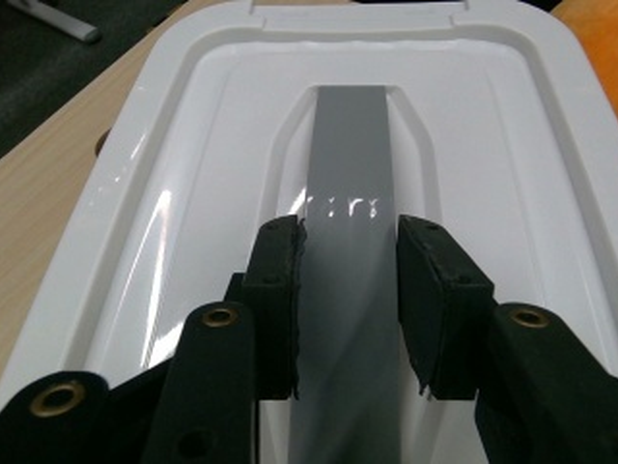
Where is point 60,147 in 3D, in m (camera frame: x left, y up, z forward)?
(0.200, 0.068, 0.336)

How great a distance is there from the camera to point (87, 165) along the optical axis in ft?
1.059

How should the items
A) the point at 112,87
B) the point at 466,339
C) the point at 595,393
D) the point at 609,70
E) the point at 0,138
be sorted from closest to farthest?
1. the point at 595,393
2. the point at 466,339
3. the point at 609,70
4. the point at 112,87
5. the point at 0,138

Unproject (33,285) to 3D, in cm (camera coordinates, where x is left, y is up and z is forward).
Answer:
(17.9, -3.5, 27.1)

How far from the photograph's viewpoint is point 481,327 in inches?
2.91

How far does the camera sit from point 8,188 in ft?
1.040

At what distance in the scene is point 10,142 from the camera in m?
1.264

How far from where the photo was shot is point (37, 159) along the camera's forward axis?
33.1 cm

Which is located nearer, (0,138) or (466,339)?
(466,339)

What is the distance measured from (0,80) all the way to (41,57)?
15.5 cm

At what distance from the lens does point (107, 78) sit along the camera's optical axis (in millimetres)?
380

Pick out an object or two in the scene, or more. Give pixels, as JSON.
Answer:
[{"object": "flat grey handle", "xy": [348, 145]}]

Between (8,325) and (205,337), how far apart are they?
0.259m

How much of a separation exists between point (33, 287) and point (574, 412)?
30.4 cm

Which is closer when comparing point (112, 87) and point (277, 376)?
point (277, 376)

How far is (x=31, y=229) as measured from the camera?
29.5 centimetres

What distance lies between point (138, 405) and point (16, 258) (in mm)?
277

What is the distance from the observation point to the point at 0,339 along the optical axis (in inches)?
9.92
